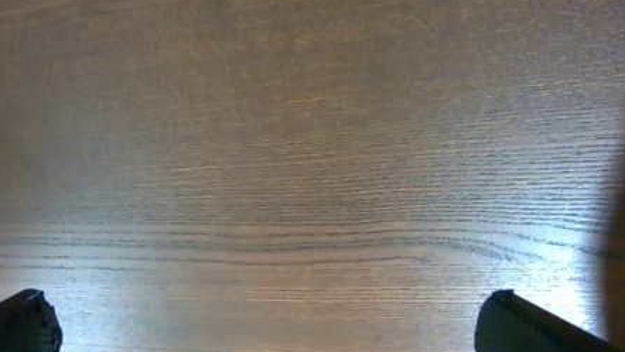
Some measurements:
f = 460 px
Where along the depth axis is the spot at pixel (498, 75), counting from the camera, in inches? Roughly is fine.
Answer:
9 inches.
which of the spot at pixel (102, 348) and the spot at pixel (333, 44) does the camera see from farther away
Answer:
The spot at pixel (102, 348).
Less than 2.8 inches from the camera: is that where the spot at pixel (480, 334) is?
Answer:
No.
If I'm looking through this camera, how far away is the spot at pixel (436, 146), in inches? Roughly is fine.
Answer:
10 inches.
